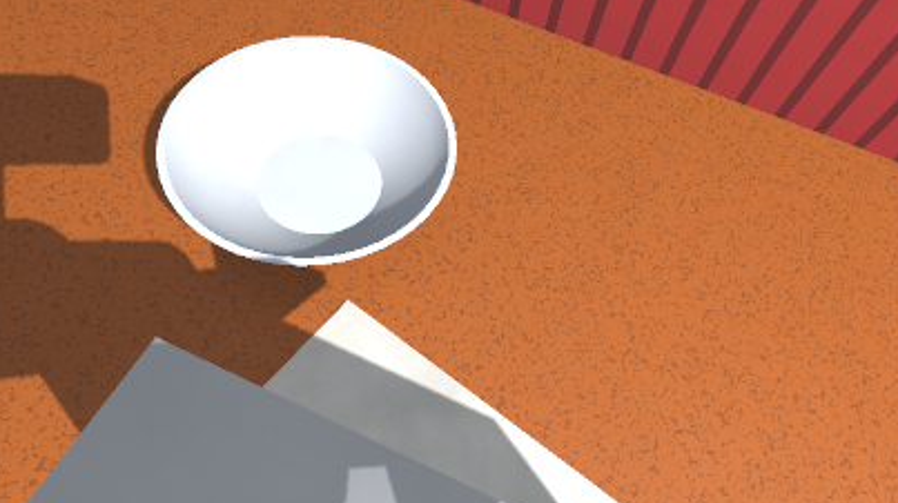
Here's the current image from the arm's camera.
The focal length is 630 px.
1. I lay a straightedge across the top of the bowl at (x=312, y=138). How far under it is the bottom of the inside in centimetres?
3.9
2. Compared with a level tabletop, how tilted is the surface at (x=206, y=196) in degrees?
47
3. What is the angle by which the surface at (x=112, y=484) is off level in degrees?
0
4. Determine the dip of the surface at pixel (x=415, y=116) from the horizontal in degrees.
48
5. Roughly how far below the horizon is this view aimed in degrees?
60
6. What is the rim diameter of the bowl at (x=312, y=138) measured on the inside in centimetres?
14.3
